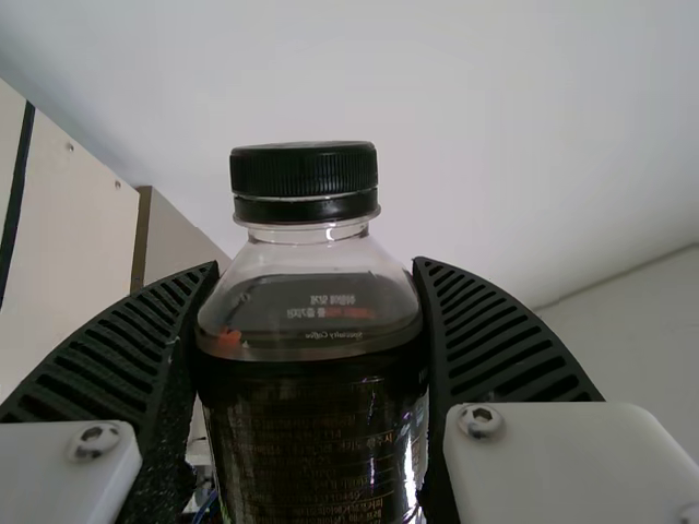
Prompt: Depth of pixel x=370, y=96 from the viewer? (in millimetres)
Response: Approx. 652 millimetres

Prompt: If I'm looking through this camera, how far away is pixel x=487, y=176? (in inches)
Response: Approx. 33.7 inches

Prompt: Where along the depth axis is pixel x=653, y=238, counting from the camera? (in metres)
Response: Approx. 1.166 metres

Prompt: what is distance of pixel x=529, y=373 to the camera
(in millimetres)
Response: Approx. 80 millimetres

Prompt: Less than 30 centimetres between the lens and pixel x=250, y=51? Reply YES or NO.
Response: NO

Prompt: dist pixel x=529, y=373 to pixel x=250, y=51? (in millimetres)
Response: Approx. 597 millimetres

